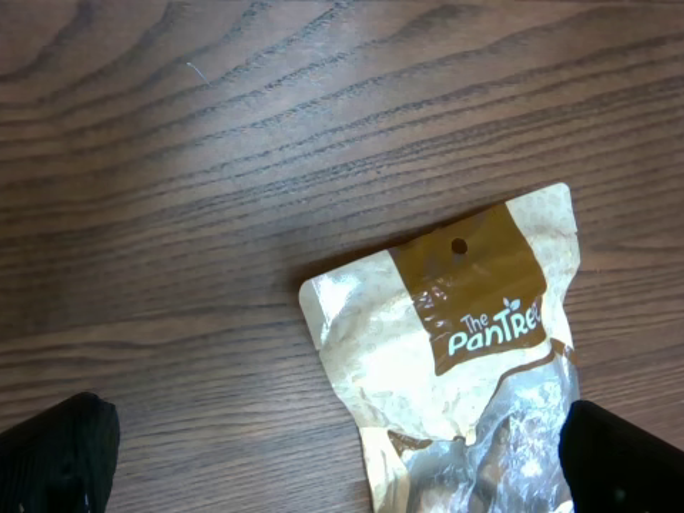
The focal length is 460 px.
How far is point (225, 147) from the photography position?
0.186 m

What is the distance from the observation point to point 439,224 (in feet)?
0.731

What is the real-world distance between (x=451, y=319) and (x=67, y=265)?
155 mm

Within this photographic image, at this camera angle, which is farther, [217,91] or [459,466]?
[459,466]

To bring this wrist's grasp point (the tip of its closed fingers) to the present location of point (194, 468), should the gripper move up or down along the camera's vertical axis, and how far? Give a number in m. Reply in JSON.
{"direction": "down", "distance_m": 0.066}

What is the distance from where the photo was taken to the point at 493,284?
0.203 metres

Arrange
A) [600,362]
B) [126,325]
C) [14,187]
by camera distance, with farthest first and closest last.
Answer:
[600,362] > [126,325] > [14,187]

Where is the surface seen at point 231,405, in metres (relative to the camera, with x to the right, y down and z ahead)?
(-0.051, 0.069, 0.214)

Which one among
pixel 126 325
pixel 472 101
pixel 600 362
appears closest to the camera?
pixel 126 325

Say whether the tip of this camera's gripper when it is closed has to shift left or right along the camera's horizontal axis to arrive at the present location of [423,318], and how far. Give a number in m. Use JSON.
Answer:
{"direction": "right", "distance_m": 0.036}

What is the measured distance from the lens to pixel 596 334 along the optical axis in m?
0.270

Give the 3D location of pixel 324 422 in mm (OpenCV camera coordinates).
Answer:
(-9, 83, 231)

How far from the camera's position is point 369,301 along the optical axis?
0.607ft

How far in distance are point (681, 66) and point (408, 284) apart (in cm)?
19.3

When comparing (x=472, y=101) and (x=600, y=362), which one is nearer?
(x=472, y=101)

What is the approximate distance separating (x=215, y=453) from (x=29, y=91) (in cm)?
17.0

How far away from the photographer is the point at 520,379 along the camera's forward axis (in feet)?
0.725

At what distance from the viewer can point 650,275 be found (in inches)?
10.71

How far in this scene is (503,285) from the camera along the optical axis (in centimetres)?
20.4

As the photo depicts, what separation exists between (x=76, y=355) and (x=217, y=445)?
0.076 m

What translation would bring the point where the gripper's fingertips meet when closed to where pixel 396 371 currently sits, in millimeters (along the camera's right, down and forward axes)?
(25, 13, 96)

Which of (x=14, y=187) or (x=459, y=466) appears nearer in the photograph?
(x=14, y=187)

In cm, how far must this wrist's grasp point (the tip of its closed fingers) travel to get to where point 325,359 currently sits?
9.1

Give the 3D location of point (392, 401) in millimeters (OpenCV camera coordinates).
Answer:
(22, 62, 198)

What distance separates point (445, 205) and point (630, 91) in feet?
0.381

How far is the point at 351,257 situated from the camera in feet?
0.700
